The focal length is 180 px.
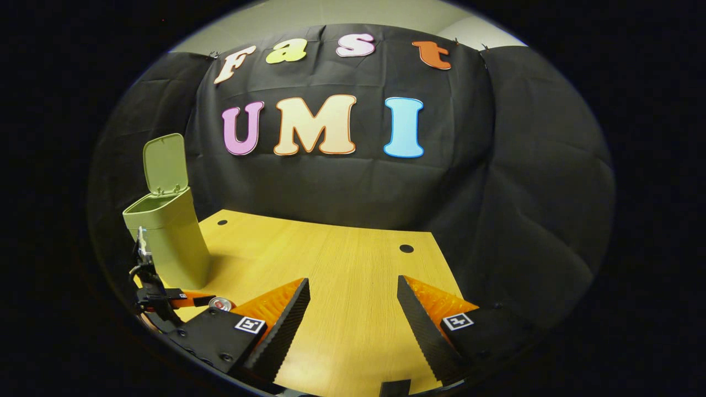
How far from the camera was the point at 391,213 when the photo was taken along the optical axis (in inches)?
30.95

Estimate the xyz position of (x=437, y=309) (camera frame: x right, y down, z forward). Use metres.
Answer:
(0.055, 0.066, 0.089)

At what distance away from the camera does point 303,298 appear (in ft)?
0.417

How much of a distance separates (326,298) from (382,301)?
0.147 meters

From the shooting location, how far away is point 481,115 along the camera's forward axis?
554 millimetres

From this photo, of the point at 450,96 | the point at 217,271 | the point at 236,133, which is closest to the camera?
the point at 217,271

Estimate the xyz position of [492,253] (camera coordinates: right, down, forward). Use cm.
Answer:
(70.1, 20.6, 66.5)

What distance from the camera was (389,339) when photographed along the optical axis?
30.5cm

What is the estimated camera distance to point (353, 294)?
44.4cm

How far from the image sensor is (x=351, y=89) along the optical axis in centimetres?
58.0

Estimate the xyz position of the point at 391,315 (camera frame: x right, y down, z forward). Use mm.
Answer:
(105, 277, 375)

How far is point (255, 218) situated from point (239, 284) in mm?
485

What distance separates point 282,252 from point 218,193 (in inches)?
24.97

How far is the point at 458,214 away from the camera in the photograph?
0.763m

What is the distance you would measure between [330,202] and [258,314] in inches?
28.42

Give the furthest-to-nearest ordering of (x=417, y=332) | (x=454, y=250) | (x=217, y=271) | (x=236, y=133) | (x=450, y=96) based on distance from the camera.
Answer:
(x=454, y=250) → (x=236, y=133) → (x=450, y=96) → (x=217, y=271) → (x=417, y=332)

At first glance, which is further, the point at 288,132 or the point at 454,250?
the point at 454,250

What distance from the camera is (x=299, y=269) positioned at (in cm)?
52.5

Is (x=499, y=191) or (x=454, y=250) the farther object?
(x=454, y=250)

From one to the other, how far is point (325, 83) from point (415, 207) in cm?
74.1

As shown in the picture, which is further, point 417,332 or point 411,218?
point 411,218

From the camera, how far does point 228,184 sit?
804 mm

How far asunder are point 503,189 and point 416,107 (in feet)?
1.809
